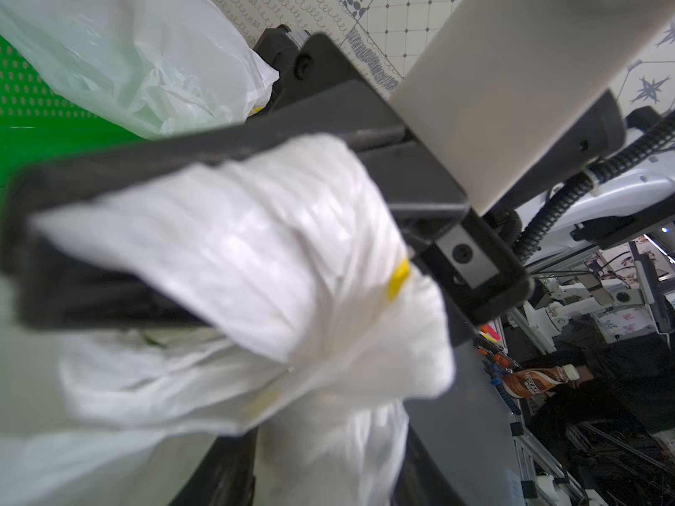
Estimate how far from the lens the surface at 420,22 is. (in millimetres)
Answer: Depth: 572mm.
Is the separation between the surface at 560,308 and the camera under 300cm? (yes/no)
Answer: yes
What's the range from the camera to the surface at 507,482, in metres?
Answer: Maybe 0.630m.
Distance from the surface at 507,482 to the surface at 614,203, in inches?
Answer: My estimate is 23.6in.
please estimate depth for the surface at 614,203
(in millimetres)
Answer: 295mm.
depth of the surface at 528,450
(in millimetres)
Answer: Its depth is about 756mm.
